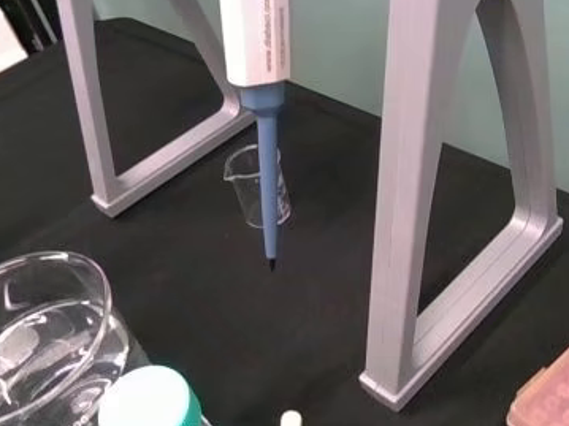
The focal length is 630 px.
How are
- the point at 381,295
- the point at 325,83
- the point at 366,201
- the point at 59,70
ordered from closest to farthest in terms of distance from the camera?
the point at 381,295
the point at 366,201
the point at 59,70
the point at 325,83

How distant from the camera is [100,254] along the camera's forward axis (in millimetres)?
471

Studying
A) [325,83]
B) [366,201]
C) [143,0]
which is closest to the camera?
[366,201]

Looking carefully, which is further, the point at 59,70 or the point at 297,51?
the point at 297,51

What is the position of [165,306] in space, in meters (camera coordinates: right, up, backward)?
(-0.080, -0.063, -0.416)

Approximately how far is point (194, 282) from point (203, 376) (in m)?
0.079

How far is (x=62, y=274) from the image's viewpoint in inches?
11.48

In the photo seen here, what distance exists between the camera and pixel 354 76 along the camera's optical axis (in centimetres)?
98.2

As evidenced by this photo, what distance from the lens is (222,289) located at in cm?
41.8

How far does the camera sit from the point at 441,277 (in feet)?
1.278

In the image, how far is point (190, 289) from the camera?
0.424 meters

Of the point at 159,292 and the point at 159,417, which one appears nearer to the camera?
the point at 159,417

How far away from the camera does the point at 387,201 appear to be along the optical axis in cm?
26.6

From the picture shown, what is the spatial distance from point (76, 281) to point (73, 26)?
0.679 ft

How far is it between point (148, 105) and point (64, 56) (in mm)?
198

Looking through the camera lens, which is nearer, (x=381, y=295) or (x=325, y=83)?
(x=381, y=295)

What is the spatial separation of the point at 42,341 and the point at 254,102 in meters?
0.144

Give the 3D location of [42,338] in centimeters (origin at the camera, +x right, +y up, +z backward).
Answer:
(-11.0, -5.7, -27.9)

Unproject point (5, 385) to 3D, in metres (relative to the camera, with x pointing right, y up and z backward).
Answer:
(-0.123, -0.076, -0.268)

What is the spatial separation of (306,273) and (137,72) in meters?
0.378

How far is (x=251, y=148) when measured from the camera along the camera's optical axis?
1.480 ft

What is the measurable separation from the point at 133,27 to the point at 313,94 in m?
0.313

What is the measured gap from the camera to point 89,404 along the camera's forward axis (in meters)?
0.251
